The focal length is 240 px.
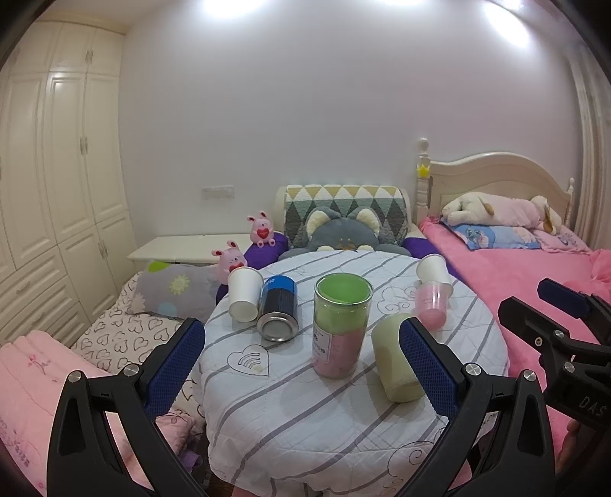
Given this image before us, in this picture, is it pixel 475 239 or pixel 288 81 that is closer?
pixel 475 239

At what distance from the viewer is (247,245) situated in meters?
1.382

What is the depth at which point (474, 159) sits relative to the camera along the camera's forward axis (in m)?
1.087

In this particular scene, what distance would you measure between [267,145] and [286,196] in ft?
1.153

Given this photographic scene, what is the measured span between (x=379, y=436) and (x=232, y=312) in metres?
0.301

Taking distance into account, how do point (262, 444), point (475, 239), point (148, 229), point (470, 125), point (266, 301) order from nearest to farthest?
point (262, 444) → point (266, 301) → point (475, 239) → point (470, 125) → point (148, 229)

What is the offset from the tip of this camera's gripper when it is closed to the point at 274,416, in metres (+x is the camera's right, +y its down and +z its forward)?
(-0.030, 0.163, 0.100)

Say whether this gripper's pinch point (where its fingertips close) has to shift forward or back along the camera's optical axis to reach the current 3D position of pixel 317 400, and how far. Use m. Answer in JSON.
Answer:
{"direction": "forward", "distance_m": 0.122}

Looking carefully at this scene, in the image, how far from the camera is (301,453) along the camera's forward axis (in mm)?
187

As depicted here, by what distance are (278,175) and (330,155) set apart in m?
0.328

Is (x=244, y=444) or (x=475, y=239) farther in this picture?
(x=475, y=239)

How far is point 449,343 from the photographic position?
30.6 cm

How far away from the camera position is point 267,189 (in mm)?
1414

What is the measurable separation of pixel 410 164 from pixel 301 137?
0.665m

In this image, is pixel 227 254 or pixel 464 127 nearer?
pixel 227 254

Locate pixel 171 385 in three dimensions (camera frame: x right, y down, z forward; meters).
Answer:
(-0.052, 0.054, 0.074)

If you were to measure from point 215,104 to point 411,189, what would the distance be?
132.7 centimetres

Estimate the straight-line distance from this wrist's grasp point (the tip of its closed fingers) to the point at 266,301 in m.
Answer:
0.250

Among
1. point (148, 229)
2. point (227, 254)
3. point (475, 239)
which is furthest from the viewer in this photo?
point (148, 229)

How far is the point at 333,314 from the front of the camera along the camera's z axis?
24.5 centimetres

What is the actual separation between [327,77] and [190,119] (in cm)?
91.8

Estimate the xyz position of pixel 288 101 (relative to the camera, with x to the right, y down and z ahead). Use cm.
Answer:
(-6.8, -86.5, 117.0)

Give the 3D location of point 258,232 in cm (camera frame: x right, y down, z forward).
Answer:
(-19.1, -8.9, 108.5)

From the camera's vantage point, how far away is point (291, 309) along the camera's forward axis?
357 mm

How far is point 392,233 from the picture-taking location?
116.3cm

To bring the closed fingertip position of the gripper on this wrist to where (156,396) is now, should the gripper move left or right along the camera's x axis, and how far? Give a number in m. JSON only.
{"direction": "left", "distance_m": 0.053}

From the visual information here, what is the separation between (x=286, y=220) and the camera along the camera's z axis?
1254 millimetres
